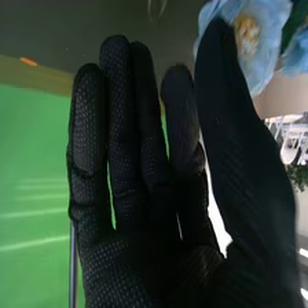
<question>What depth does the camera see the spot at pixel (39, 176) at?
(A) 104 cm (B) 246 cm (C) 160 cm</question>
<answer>(A) 104 cm</answer>
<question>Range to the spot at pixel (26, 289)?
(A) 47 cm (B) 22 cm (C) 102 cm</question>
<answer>(C) 102 cm</answer>
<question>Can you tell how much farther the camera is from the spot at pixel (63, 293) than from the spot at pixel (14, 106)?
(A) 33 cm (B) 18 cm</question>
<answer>(B) 18 cm</answer>
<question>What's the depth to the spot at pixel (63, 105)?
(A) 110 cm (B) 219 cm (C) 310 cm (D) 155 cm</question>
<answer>(A) 110 cm</answer>
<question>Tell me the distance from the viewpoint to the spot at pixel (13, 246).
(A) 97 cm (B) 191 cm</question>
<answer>(A) 97 cm</answer>
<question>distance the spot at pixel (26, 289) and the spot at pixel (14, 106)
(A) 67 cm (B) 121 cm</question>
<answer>(A) 67 cm</answer>
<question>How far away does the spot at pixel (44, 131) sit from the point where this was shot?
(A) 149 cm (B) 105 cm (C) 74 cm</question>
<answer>(B) 105 cm</answer>
